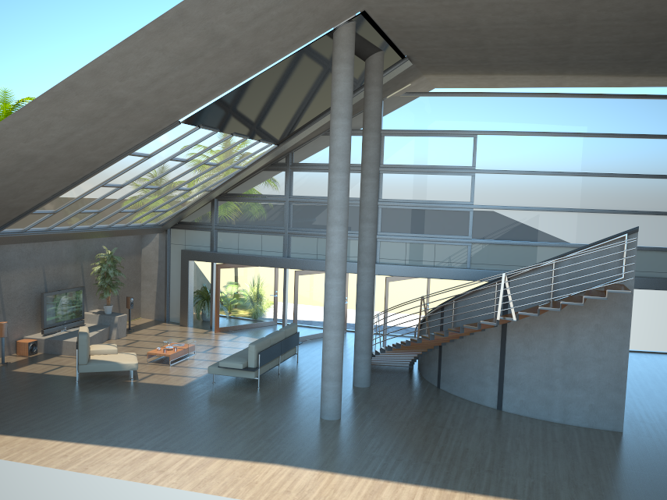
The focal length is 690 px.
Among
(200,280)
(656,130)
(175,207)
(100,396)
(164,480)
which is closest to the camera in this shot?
(164,480)

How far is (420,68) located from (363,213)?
4567mm

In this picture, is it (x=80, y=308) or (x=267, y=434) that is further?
(x=80, y=308)

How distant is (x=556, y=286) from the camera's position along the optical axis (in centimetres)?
1247

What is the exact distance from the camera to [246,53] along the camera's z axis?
11.2 metres

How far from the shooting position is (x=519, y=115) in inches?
683

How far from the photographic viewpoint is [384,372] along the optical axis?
1585 centimetres

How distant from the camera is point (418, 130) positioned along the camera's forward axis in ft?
58.4

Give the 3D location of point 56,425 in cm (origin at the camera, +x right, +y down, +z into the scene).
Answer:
(-462, 293, 1150)

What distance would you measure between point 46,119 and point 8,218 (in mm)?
4277

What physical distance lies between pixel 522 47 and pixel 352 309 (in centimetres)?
1281

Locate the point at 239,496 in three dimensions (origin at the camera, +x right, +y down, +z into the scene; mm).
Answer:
(-1238, 3234, 9014)

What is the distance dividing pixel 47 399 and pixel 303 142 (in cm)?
930

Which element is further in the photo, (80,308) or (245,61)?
(80,308)

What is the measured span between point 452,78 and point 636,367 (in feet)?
28.4

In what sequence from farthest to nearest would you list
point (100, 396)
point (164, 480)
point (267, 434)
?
1. point (100, 396)
2. point (267, 434)
3. point (164, 480)

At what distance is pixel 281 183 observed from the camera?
19156mm

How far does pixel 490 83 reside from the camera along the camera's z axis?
60.3 ft

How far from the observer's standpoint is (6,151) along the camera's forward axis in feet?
34.9

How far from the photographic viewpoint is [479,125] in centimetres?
1755

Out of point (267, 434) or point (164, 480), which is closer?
point (164, 480)

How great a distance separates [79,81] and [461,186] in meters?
10.6

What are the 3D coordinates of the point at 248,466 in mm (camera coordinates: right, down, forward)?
(-1242, 3158, 10052)
